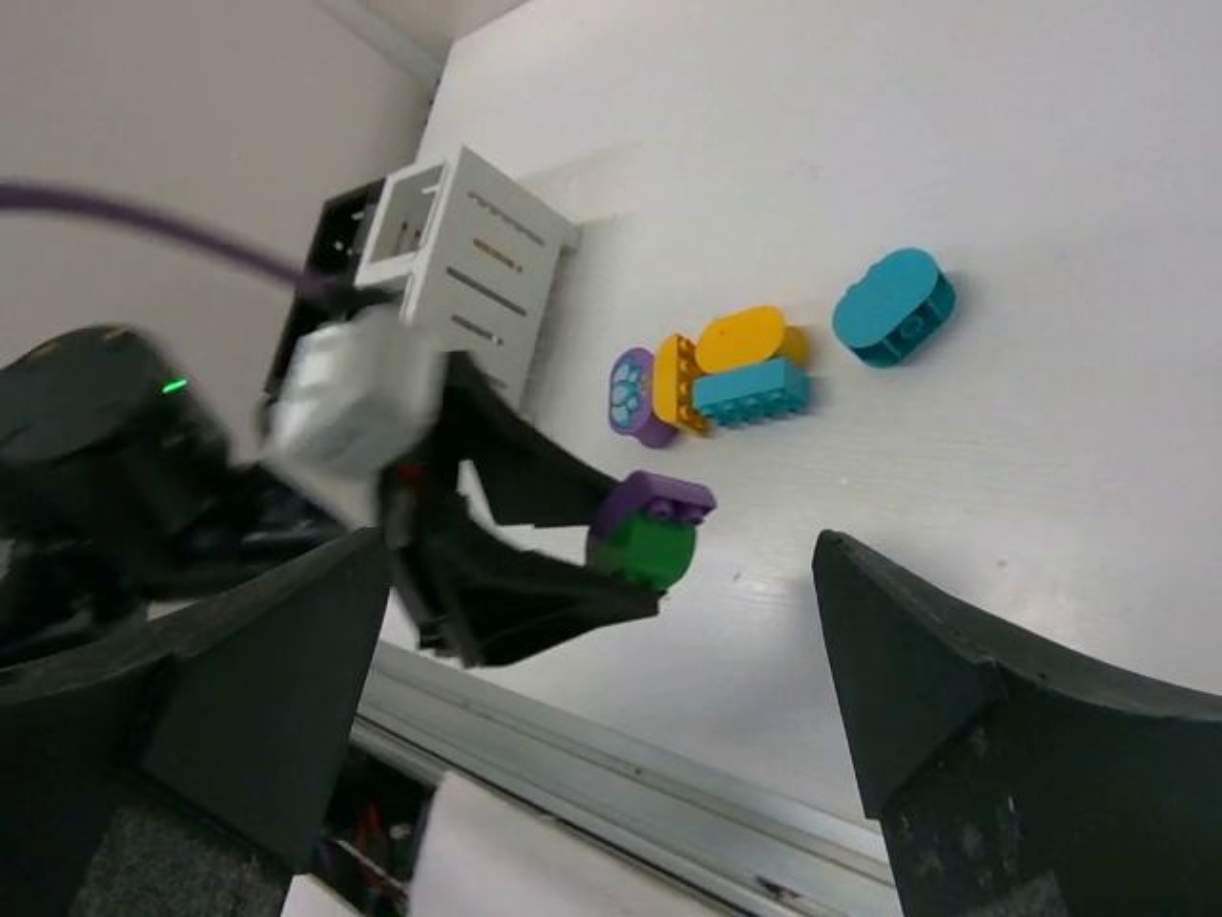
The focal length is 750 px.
So to get the round purple lego seen at 631,396 to the green lego seen at 646,553, are we moving it closer to the camera or farther from the camera?
[A] farther [B] closer
Answer:
B
Fingers open to 1 centimeter. Is the green lego seen at 646,553 narrow enough for them?
[A] Yes [B] No
Answer:
B
Should the round purple lego seen at 631,396 go down or up in the frame in order to reach the green lego seen at 646,553?
[A] up [B] down
Answer:
B
